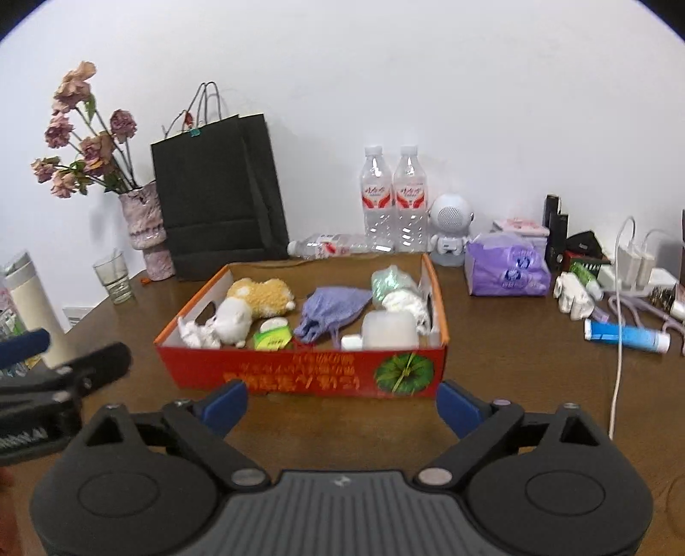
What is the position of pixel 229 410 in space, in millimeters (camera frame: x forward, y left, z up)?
(114, 44, -40)

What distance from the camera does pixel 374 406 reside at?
0.32m

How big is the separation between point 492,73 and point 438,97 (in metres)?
0.13

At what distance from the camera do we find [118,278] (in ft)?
2.00

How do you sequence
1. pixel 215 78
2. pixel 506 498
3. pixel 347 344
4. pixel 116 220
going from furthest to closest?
pixel 116 220
pixel 215 78
pixel 347 344
pixel 506 498

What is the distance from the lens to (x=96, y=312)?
0.60 m

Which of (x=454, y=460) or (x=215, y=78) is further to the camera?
(x=215, y=78)

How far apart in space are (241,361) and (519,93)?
65.7 centimetres

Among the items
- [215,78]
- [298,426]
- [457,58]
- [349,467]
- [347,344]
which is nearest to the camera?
[349,467]

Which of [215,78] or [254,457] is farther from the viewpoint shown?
[215,78]

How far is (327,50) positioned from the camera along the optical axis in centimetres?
46.7

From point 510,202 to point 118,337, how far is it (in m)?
0.82

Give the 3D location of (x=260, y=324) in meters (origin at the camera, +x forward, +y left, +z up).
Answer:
(0.471, 0.126, -0.025)

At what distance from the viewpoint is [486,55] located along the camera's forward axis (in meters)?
0.41

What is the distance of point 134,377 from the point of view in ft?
1.29

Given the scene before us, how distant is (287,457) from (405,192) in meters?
0.48

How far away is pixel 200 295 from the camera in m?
0.43

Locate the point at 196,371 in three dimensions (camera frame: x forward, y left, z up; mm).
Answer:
(340, 172, -74)

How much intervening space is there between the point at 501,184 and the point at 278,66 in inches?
20.13

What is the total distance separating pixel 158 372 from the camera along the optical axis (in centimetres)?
39.9

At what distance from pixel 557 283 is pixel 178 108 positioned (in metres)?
0.86

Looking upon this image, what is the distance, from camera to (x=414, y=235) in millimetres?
597

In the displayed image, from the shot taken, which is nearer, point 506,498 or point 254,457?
point 506,498
